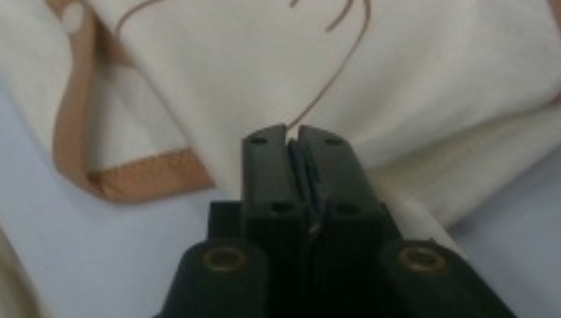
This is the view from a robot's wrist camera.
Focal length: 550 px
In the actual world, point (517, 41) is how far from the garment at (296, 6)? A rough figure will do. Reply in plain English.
Measured point to point, point (517, 41) and the garment at (296, 6) are 5 cm apart.
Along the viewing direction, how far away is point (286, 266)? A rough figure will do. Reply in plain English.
Along the camera's viewing axis, point (286, 266) is 8 cm out.
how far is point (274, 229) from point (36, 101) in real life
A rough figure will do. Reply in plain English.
The estimated distance from point (274, 229) to point (36, 101) is 9 cm.
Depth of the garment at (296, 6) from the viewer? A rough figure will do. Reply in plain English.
The camera is separated from the garment at (296, 6) by 14 cm.
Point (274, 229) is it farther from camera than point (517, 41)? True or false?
False
